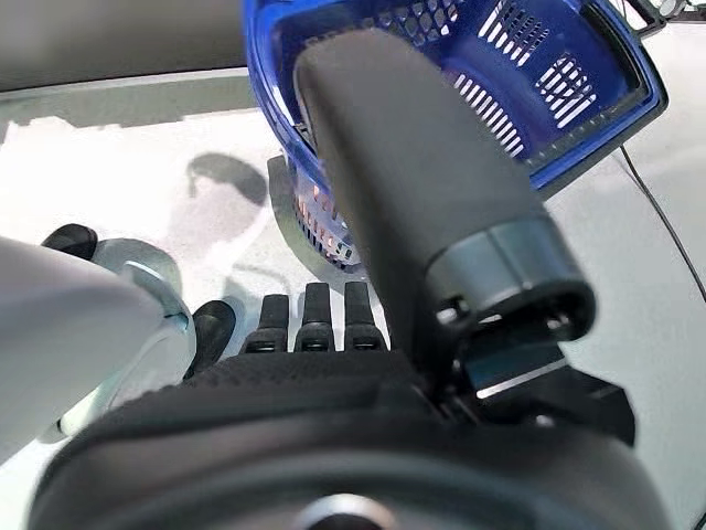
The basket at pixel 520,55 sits fifty-one centimetres from the camera.
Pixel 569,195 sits seventy-five centimetres from the camera.
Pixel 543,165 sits thirty-three centimetres from the camera.
